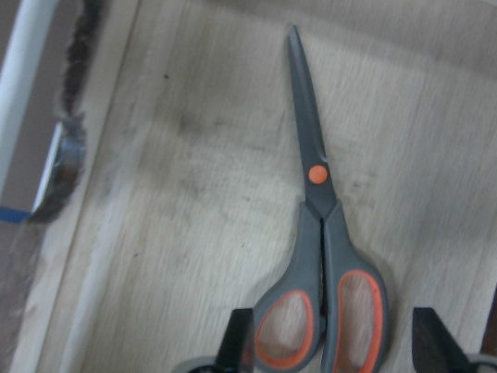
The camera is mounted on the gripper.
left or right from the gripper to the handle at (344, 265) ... Right.
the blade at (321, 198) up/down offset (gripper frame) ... 4 cm up.
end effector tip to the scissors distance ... 7 cm.
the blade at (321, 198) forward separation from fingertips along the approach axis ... 8 cm.
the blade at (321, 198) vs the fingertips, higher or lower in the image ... Higher.
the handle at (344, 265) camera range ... 23 cm.
